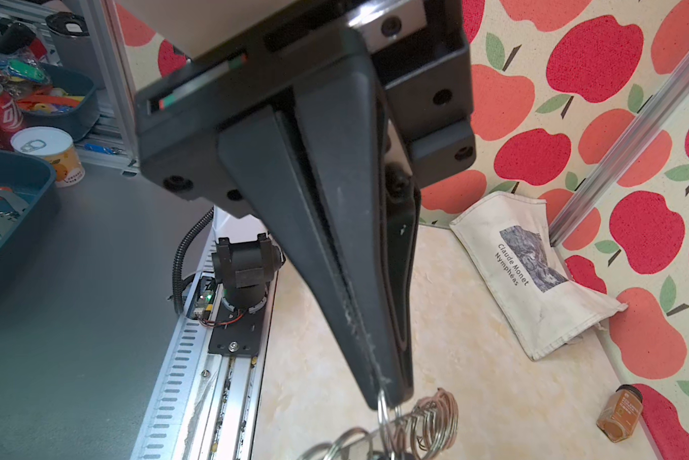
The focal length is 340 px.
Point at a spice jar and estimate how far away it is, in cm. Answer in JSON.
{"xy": [624, 407], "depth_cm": 62.0}
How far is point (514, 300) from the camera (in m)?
0.72
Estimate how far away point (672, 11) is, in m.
0.61
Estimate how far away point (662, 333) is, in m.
0.69
